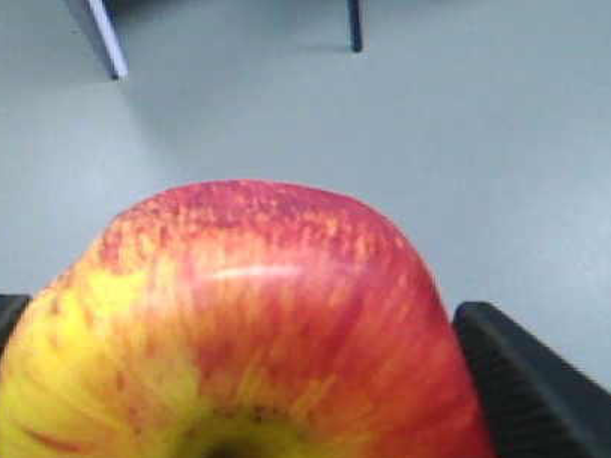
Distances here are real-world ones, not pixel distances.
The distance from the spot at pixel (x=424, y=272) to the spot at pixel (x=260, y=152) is 126 centimetres.
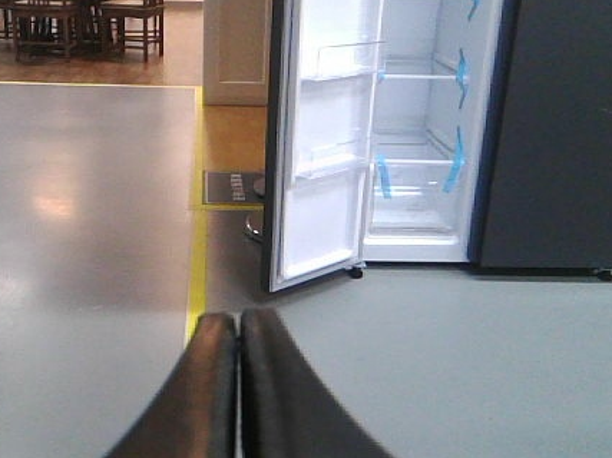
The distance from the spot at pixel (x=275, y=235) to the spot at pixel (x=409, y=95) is 95 centimetres.
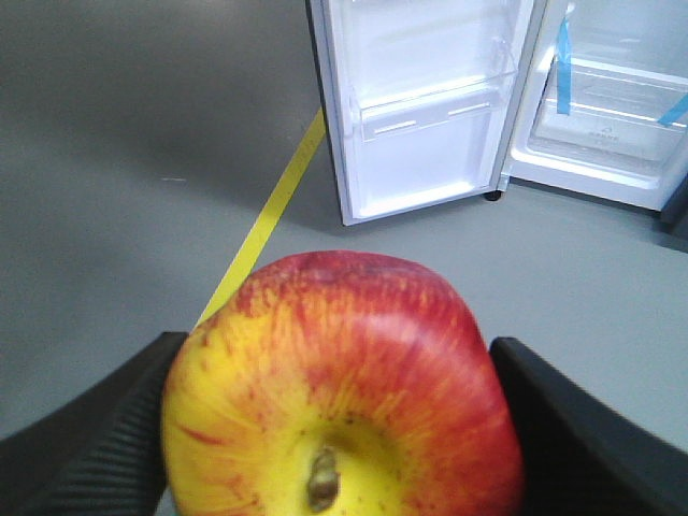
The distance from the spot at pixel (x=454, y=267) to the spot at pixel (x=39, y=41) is 168 centimetres.
